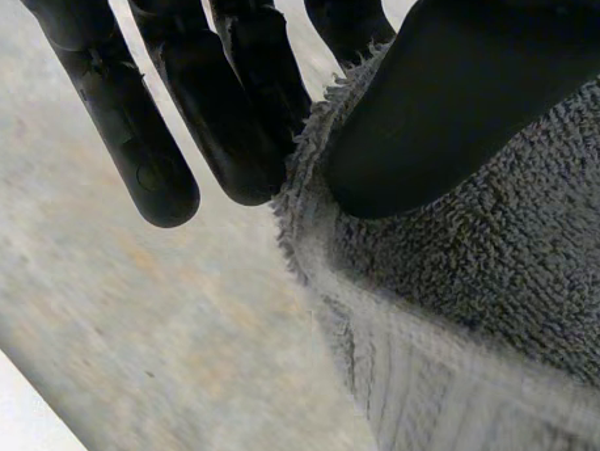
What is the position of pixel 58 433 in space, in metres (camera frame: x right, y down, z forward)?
(-0.325, 0.279, 0.703)

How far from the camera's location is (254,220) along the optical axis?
737 millimetres

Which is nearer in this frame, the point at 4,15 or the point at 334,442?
the point at 334,442

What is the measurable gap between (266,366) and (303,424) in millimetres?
90

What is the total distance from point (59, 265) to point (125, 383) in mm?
192

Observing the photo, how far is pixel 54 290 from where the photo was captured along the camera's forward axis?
736mm

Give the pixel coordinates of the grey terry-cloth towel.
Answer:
[573,298]

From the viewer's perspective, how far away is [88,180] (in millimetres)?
760

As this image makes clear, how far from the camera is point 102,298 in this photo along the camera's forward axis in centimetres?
73.0

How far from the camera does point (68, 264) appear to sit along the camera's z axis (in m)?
0.741

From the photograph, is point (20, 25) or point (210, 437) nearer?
point (210, 437)

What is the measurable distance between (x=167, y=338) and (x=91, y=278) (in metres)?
0.140

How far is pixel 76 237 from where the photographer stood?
0.746m

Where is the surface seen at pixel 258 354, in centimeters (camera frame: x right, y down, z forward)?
(-5.6, 17.6, 70.8)

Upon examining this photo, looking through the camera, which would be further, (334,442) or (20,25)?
(20,25)

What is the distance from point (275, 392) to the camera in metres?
0.699

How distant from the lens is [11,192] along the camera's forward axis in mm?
765

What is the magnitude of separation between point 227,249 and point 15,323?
31.5cm
